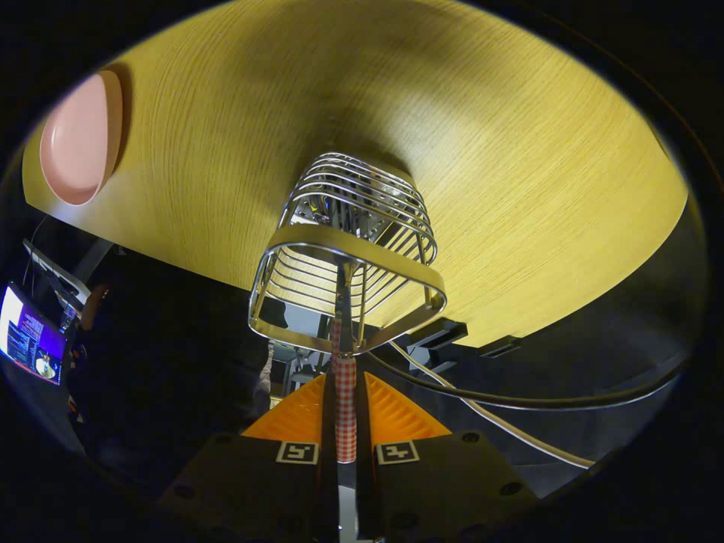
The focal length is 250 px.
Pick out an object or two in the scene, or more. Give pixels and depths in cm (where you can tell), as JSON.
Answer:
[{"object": "wire cutlery holder", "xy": [312, 235]}, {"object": "lit screen", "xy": [30, 336]}, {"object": "dark cable", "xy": [544, 403]}, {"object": "pink plate", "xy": [78, 139]}, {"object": "red-and-white checked handle", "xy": [347, 411], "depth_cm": 10.6}, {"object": "yellow wooden table", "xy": [523, 150], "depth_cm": 12.1}]

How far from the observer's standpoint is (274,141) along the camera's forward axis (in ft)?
0.438

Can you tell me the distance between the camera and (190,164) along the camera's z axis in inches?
5.57

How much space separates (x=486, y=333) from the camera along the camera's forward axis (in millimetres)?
360

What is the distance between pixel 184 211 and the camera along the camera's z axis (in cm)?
18.3

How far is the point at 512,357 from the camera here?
0.636 metres

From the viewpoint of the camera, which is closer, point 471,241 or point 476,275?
point 471,241

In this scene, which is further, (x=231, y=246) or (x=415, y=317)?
(x=231, y=246)

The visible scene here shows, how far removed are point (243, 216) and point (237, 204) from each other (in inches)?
0.63

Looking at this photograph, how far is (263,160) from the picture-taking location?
0.145m

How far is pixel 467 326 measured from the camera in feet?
1.101

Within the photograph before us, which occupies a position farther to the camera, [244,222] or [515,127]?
[244,222]

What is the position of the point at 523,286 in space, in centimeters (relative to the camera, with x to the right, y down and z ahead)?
(19.2, 1.9, 24.9)

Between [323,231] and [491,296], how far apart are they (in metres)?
0.262

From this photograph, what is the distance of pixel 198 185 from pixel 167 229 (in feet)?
0.294

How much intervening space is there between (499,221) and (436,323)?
19.5cm

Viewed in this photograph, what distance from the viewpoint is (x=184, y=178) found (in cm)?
15.1

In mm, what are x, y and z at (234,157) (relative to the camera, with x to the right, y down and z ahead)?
(-88, -94, 142)
